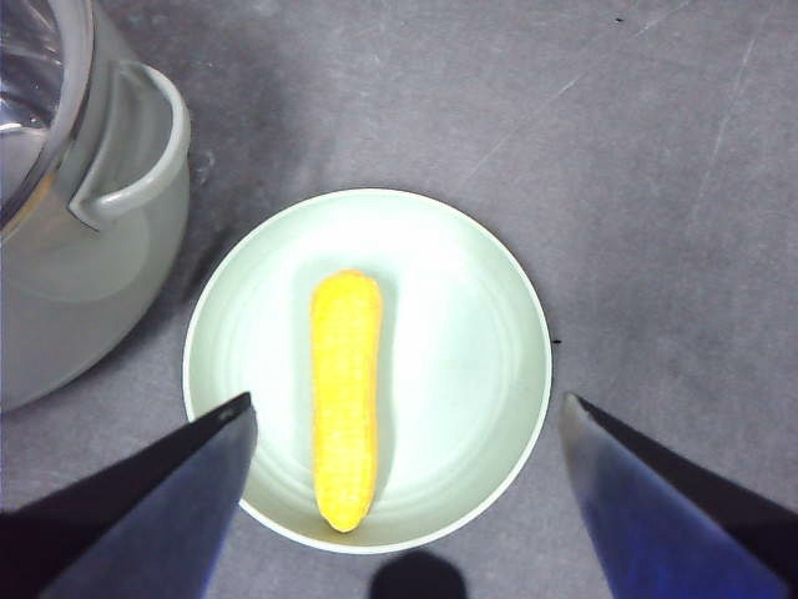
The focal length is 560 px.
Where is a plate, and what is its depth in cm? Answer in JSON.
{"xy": [475, 361], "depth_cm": 33.1}
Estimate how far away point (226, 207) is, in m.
0.361
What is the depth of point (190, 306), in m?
0.342
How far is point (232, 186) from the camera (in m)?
0.365
